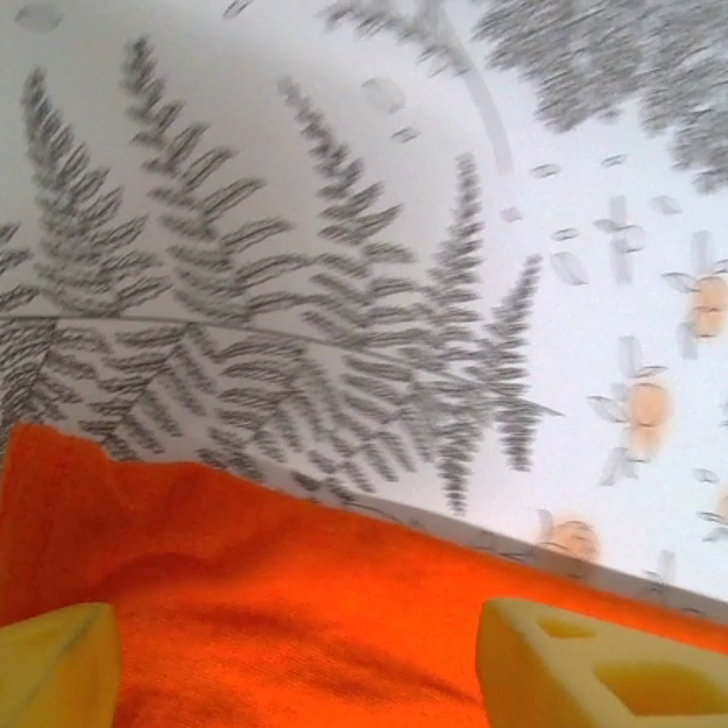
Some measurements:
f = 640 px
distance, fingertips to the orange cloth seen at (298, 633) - 3 centimeters
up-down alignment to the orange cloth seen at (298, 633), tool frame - down: 2 centimeters
